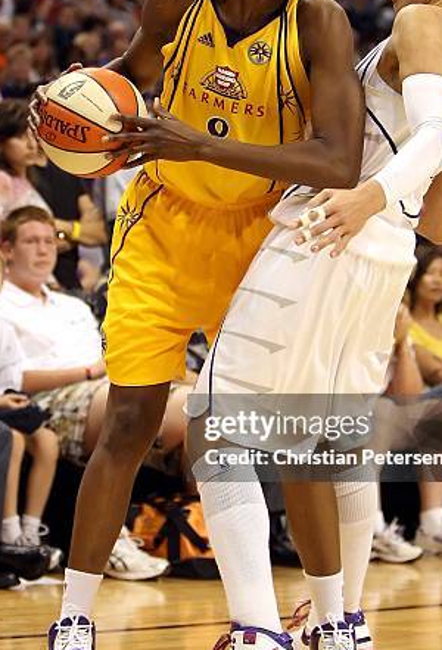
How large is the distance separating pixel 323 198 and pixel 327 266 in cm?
45

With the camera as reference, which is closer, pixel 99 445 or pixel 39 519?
pixel 99 445

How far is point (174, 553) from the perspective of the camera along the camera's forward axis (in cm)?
1219

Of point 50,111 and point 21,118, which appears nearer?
point 50,111

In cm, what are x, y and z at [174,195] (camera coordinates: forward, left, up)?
(765, 11, 32)

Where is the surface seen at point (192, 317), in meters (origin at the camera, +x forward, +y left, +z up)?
(7.64, 0.07, 0.02)

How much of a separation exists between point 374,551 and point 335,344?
5762 mm

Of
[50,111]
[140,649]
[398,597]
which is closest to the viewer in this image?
[50,111]

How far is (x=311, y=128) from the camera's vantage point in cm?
732

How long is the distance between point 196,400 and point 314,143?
665 mm

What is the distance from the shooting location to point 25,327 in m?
12.7

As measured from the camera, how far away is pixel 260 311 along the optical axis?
7.19m

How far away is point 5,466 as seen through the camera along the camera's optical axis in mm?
11429

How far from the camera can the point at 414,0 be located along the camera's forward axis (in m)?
7.67

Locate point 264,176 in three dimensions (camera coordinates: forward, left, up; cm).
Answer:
(702, -10, 33)

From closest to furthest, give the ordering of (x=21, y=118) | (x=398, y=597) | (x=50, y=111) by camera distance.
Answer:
(x=50, y=111) < (x=398, y=597) < (x=21, y=118)

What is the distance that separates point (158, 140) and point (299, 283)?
55 cm

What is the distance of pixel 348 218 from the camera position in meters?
6.70

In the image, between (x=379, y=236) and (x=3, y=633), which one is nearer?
(x=379, y=236)

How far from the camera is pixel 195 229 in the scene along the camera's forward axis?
7592 millimetres

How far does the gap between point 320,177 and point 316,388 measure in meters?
0.56

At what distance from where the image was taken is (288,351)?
7.20 m

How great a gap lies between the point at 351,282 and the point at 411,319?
7524 millimetres
